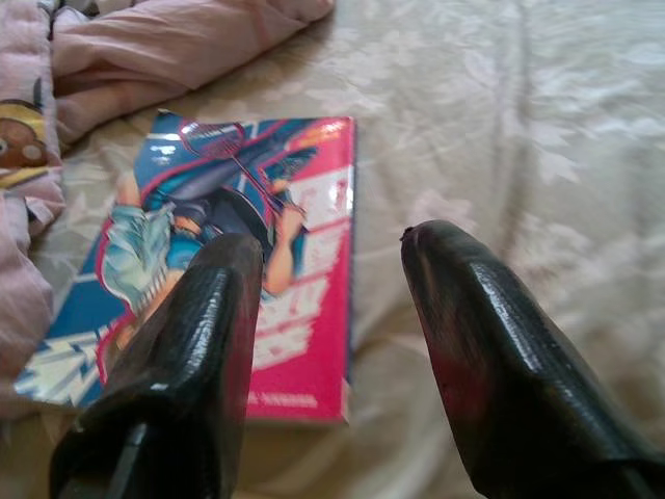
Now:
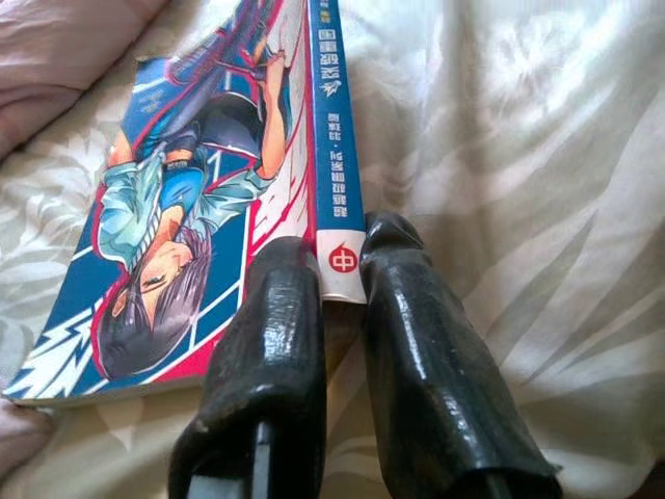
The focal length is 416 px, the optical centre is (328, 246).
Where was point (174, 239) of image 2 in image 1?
hidden
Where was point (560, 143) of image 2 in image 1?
hidden
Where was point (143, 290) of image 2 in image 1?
hidden
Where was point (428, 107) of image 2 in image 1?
hidden
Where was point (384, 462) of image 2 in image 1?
on the gripper
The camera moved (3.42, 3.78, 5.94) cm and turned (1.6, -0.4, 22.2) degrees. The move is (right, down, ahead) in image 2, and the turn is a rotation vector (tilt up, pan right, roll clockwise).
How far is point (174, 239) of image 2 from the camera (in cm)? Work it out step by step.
Match in image 1: hidden, so can't triangulate
Depth by eye: about 17.4 cm
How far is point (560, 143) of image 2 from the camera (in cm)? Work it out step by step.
Match in image 1: hidden, so can't triangulate
Depth by eye: about 13.3 cm
